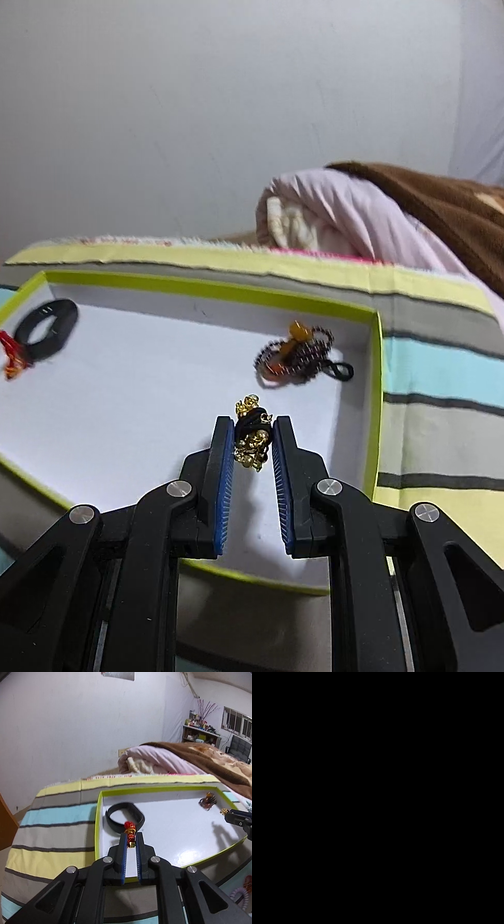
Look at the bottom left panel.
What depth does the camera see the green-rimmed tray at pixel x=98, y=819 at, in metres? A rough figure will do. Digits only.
0.16
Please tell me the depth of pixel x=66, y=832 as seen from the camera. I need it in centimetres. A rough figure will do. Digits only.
17
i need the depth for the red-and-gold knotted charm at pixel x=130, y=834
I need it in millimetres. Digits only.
125
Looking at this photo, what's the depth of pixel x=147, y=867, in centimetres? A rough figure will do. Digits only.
7
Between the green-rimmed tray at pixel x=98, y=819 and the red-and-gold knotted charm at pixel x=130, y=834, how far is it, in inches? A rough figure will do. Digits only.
2
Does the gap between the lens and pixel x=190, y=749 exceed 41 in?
no
